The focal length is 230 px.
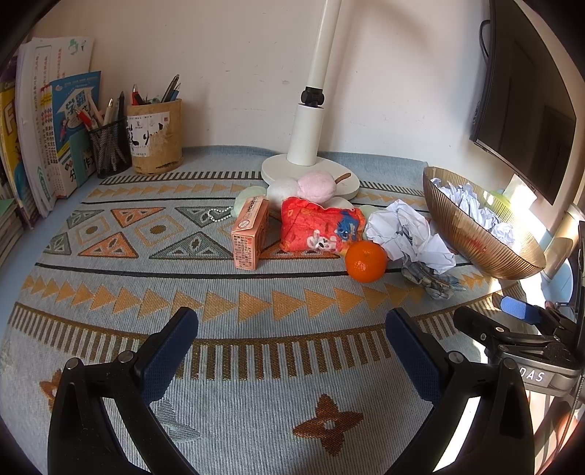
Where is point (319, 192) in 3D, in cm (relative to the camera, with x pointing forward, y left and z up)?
(21.1, -2.9, 5.0)

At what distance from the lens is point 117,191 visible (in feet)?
0.85

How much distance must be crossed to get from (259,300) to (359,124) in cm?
38.8

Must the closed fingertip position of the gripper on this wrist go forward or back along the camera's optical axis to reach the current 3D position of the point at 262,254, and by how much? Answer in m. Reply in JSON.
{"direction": "forward", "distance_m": 0.076}

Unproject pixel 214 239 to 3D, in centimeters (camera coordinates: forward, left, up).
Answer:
(21.3, 7.4, 0.5)

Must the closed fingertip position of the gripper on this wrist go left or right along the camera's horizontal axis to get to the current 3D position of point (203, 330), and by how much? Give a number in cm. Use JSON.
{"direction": "left", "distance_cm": 6.0}

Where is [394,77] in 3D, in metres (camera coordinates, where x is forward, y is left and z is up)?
(0.314, -0.204, 0.327)

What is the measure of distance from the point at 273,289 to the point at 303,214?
0.252 ft

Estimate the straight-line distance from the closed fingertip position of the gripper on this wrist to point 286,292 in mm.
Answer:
47

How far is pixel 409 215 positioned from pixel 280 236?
128 mm

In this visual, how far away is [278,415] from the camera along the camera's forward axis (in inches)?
4.11

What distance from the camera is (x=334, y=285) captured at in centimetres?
18.9

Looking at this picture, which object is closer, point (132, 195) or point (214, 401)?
point (214, 401)

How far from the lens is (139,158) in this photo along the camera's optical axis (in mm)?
278

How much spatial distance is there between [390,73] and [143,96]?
0.46 metres

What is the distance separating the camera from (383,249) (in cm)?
18.5

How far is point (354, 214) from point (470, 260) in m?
0.18

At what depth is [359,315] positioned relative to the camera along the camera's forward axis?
0.17 m

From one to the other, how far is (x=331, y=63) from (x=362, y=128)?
148 millimetres

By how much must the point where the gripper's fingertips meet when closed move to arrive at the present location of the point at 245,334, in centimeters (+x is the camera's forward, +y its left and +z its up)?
(1.4, 3.0, -2.8)

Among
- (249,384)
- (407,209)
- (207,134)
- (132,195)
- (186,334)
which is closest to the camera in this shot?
(186,334)

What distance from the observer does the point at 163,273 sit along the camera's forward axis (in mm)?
171

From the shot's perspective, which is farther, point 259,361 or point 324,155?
point 324,155

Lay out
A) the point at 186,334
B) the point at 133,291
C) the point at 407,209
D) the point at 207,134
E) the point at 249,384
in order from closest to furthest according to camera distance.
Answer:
the point at 186,334
the point at 249,384
the point at 133,291
the point at 407,209
the point at 207,134

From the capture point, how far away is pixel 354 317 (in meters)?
0.17

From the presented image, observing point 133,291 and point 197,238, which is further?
point 197,238

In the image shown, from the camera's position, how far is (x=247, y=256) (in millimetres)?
178
